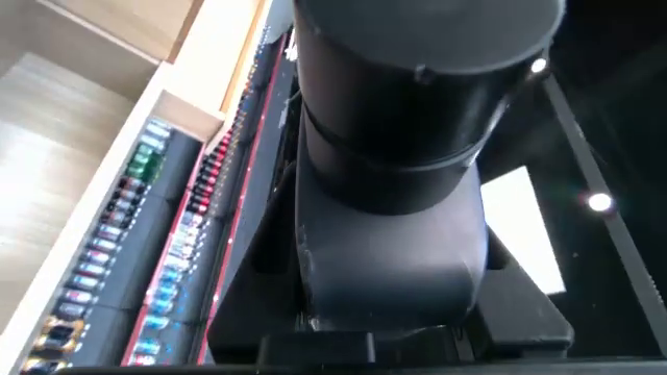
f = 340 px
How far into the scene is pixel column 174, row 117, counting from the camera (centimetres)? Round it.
Approx. 91 cm
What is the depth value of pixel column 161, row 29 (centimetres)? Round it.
Approx. 72 cm
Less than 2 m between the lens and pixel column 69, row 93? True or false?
True
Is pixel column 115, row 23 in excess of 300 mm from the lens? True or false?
True
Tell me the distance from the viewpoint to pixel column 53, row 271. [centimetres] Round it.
Approx. 45 cm
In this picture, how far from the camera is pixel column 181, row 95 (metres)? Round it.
Approx. 0.86 m
